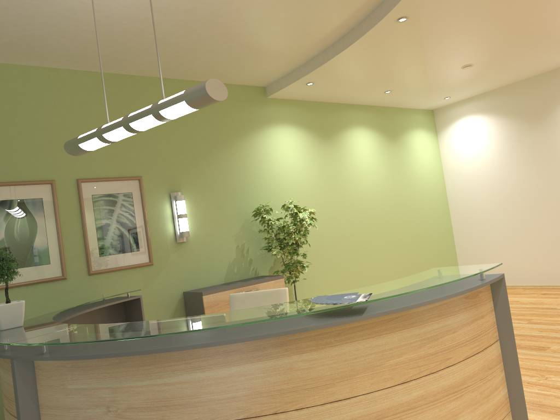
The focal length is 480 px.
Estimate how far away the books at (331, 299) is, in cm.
227.4
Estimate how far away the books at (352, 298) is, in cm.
219.7
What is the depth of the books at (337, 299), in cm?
229.2
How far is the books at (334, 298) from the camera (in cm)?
231.0
